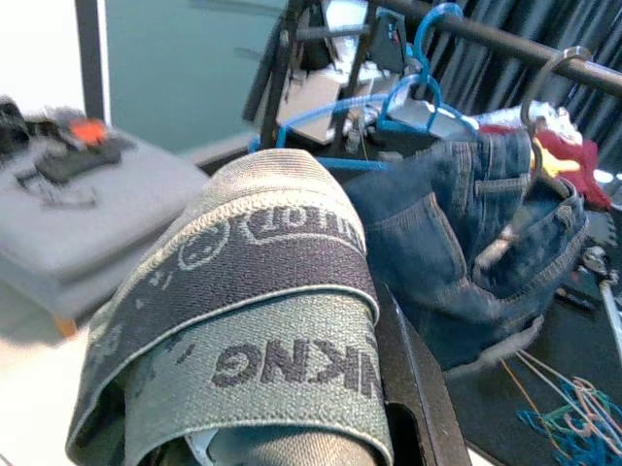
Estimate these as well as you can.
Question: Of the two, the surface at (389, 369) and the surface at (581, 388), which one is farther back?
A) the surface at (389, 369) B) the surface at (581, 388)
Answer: B

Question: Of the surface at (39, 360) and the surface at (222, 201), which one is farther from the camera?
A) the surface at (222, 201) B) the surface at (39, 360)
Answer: B

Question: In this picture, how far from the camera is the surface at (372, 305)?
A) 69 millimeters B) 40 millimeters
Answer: A

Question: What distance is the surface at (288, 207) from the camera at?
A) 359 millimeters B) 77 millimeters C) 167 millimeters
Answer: B

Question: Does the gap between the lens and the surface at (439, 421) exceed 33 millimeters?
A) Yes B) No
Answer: A

